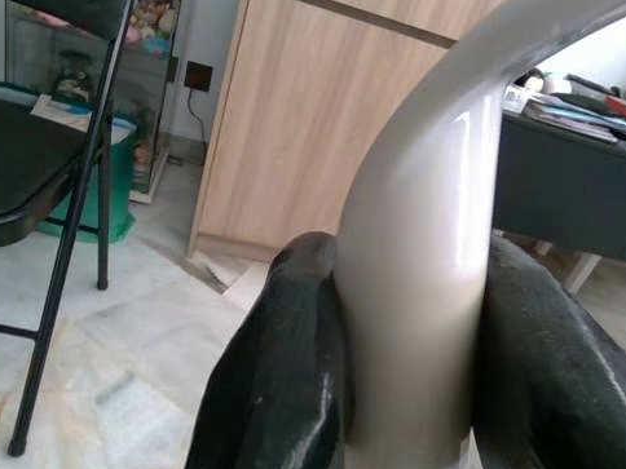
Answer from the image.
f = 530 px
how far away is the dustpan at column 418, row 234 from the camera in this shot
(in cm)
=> 6.4 centimetres
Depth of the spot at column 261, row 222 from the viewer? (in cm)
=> 125.4 centimetres
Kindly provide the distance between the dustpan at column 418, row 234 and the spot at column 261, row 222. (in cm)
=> 119.8 centimetres
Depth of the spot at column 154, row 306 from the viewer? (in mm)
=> 1102 millimetres
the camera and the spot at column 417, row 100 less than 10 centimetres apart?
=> yes
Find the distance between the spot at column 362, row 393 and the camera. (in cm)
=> 7.3 centimetres
